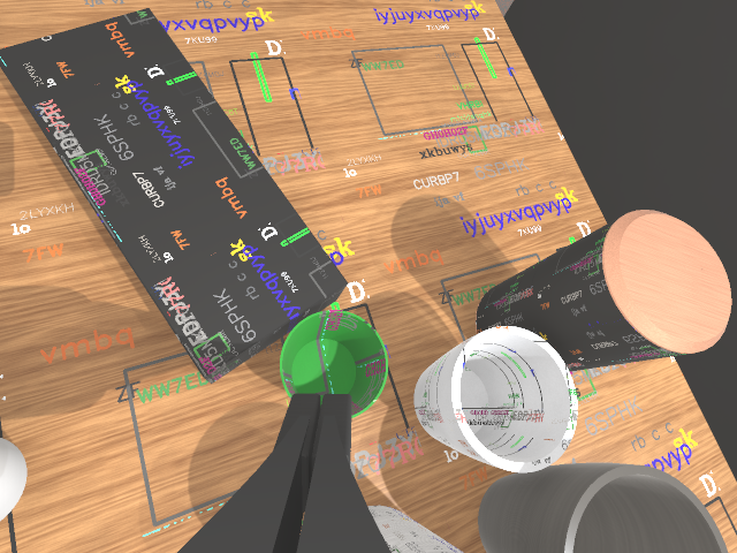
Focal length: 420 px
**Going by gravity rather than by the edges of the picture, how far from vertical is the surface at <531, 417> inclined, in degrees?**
6

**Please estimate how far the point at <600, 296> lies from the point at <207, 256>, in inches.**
7

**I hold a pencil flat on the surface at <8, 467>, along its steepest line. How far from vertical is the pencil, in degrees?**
4

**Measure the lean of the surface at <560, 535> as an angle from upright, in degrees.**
1

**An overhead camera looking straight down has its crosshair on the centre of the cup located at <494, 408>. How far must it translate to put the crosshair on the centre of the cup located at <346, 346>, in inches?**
3

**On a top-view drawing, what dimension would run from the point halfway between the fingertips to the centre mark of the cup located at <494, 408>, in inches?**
4

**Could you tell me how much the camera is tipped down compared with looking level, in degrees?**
67

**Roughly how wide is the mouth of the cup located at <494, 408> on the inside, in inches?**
2

